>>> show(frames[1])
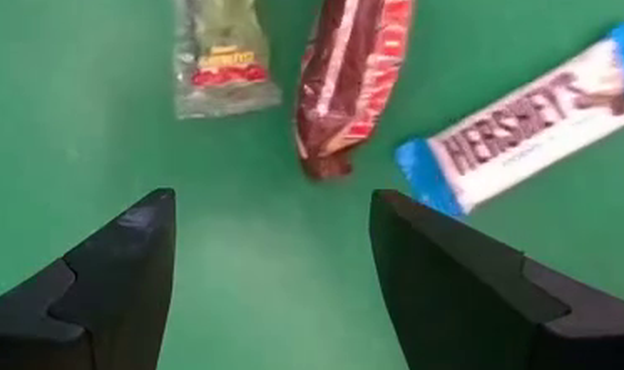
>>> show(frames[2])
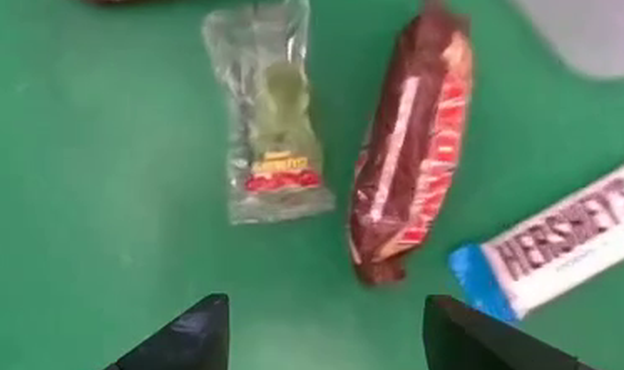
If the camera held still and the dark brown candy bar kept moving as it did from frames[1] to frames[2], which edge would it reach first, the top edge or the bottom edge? The bottom edge.
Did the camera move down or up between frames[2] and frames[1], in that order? Down.
